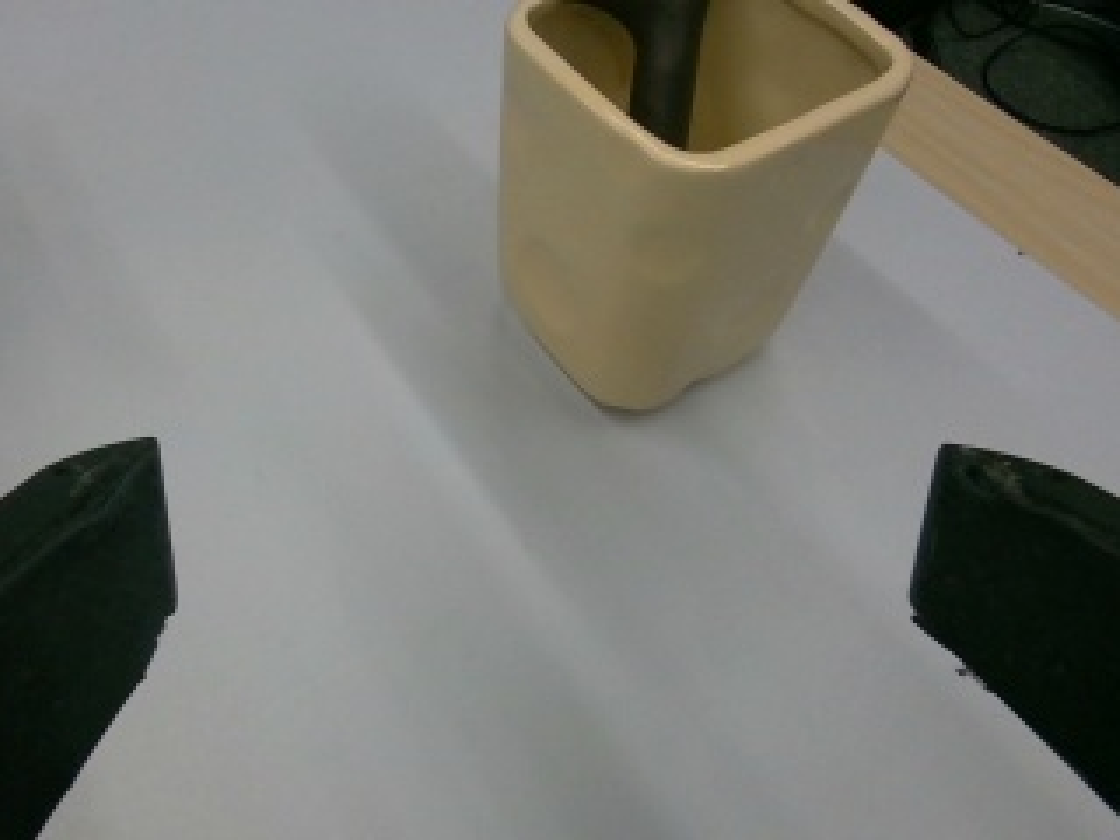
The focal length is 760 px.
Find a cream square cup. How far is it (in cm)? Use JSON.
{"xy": [663, 236], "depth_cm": 18.4}
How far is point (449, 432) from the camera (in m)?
0.259
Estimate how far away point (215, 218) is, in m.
0.314
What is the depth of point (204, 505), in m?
0.246
